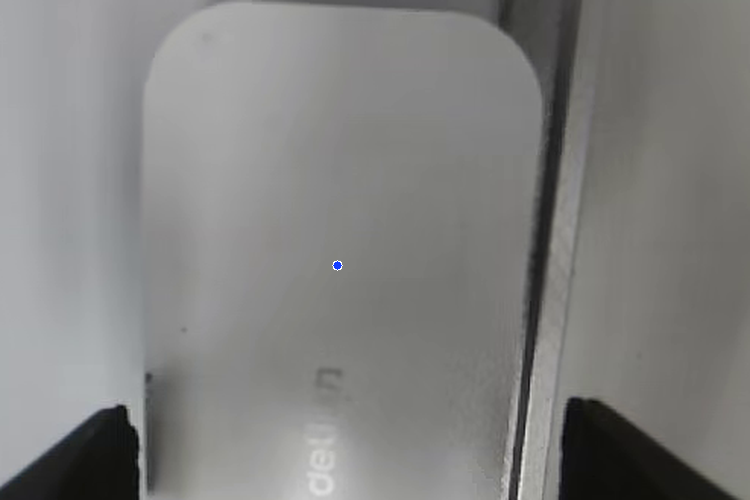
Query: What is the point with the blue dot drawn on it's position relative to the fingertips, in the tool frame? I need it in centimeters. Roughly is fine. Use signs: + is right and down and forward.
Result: [0, -3, 1]
